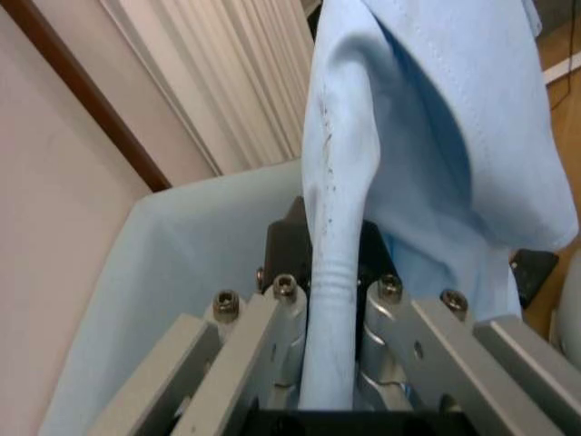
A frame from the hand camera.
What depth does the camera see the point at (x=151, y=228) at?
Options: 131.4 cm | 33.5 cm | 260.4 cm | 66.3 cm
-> 66.3 cm
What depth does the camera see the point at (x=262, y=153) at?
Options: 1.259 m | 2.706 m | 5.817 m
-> 1.259 m
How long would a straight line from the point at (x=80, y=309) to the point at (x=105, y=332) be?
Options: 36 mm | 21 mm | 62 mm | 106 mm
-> 62 mm
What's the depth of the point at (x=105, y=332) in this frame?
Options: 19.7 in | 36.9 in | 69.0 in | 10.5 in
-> 19.7 in
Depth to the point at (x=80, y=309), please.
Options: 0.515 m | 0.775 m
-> 0.515 m
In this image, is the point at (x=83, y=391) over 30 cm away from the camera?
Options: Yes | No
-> Yes
